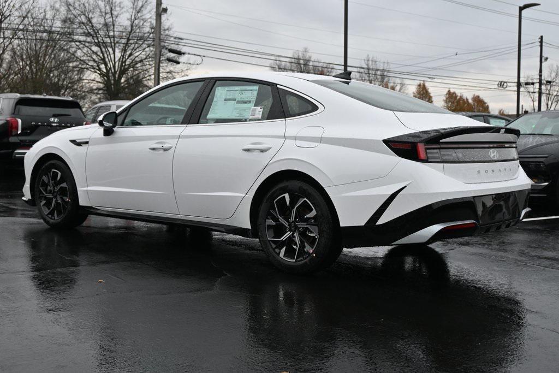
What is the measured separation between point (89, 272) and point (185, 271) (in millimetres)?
758

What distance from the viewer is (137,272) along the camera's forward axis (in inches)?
198

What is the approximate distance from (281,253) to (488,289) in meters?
1.58

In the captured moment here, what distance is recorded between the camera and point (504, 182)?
4.81m

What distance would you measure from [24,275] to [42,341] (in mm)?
1607

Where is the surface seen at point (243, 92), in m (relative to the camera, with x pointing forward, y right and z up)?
(5.46, -0.32, 0.82)

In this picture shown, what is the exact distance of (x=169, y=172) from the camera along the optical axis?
5633 millimetres

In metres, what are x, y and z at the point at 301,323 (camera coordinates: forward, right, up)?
(3.77, 0.13, -0.82)

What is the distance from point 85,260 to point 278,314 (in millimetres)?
2248

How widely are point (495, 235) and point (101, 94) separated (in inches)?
2019

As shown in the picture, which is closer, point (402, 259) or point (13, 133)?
point (402, 259)

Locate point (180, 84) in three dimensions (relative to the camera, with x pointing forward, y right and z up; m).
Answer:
(5.95, -0.93, 0.96)

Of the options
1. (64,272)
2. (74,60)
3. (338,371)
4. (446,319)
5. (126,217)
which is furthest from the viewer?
(74,60)

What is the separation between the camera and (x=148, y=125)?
237 inches

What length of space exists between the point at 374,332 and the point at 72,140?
4315mm

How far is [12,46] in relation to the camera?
36.8 meters

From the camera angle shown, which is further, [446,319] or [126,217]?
[126,217]

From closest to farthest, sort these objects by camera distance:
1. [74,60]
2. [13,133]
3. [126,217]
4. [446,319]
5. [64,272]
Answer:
[446,319], [64,272], [126,217], [13,133], [74,60]

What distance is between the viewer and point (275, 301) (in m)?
4.24

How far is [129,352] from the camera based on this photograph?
3250 mm

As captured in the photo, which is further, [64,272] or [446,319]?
[64,272]

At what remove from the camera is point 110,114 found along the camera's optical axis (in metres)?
6.32

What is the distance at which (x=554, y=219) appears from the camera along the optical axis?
8.34m
